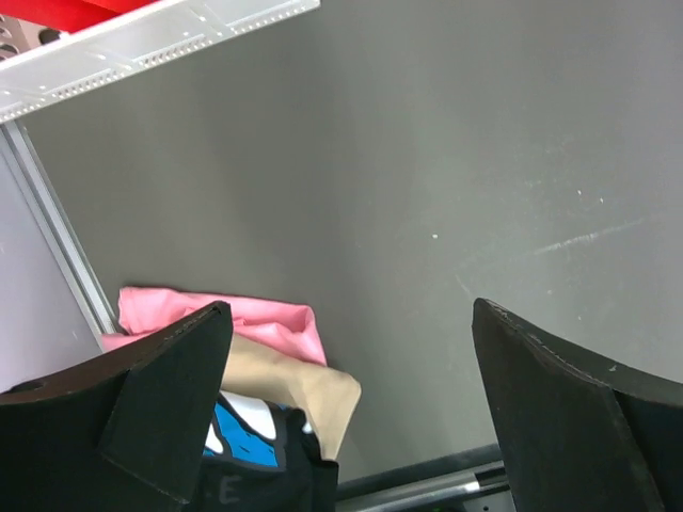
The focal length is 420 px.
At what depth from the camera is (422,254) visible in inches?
14.93

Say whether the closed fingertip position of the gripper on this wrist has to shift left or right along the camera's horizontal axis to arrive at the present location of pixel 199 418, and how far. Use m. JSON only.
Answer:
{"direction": "left", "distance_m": 0.043}

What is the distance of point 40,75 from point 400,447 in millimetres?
449

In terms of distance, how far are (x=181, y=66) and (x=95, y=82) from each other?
73 mm

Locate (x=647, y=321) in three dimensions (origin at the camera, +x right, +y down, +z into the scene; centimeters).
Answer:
(28.1, 6.1, 38.6)

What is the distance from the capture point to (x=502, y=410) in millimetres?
119

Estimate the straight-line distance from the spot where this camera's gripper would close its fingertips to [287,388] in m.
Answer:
0.233

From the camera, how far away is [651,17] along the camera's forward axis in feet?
1.067

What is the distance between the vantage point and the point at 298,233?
37.9 centimetres

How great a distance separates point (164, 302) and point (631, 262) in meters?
0.428

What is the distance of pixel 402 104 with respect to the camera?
349 mm

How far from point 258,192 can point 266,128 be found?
0.182ft

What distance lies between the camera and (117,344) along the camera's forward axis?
0.392 m

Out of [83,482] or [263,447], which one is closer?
[83,482]

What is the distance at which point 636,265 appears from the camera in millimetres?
373

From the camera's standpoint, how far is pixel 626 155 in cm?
35.1

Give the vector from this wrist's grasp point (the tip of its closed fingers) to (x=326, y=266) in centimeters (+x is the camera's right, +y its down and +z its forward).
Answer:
(-2.0, -1.0, 23.6)

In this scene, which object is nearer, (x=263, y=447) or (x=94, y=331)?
(x=263, y=447)

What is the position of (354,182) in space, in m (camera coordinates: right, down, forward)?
(0.007, -0.065, 0.367)

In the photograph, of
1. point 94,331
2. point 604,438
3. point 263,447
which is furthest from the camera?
point 94,331

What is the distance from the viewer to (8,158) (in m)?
0.384

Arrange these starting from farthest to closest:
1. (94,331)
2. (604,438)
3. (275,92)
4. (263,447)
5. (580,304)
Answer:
(94,331), (580,304), (275,92), (263,447), (604,438)

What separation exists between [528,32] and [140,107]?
33.0 cm

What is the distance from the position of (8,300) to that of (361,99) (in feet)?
1.199

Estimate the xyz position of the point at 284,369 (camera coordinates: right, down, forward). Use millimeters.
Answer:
(-54, 97, 357)

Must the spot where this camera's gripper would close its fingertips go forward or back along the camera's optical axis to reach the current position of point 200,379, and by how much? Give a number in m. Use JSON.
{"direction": "back", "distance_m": 0.030}

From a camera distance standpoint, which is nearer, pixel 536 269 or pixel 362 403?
pixel 536 269
